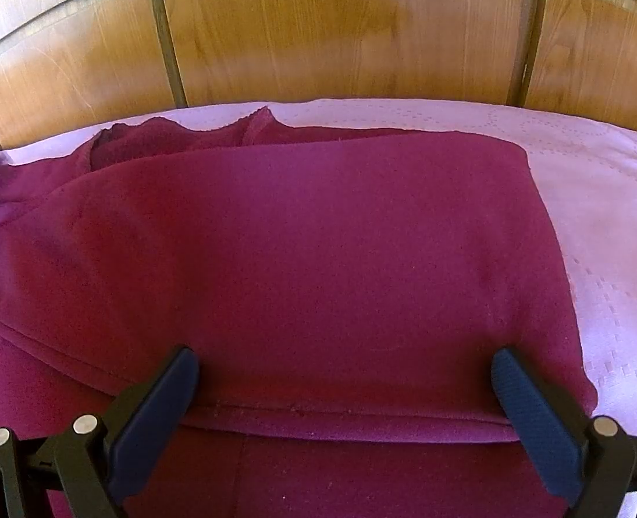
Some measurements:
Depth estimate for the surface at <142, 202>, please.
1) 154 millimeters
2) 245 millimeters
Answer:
1)
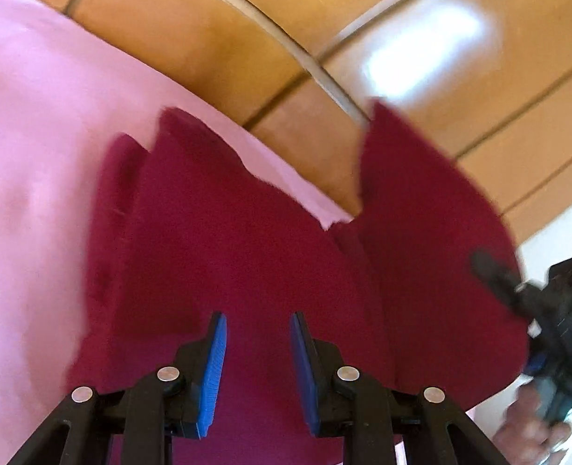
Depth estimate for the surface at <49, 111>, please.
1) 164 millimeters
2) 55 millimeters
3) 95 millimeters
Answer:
1)
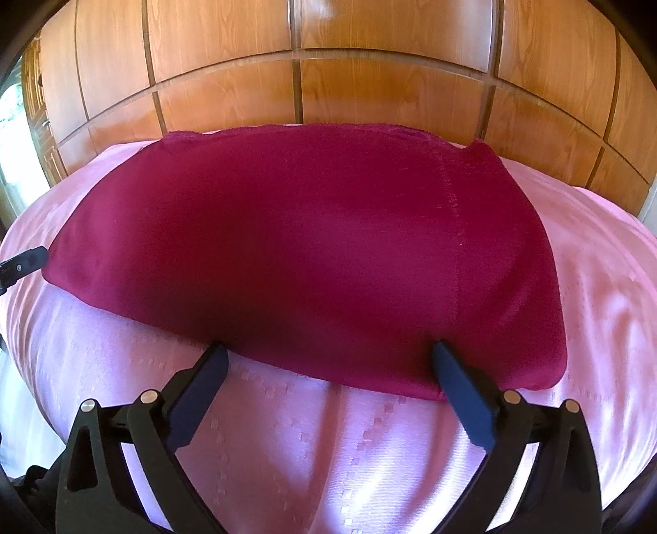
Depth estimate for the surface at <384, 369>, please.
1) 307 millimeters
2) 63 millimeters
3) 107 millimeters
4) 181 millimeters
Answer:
3)
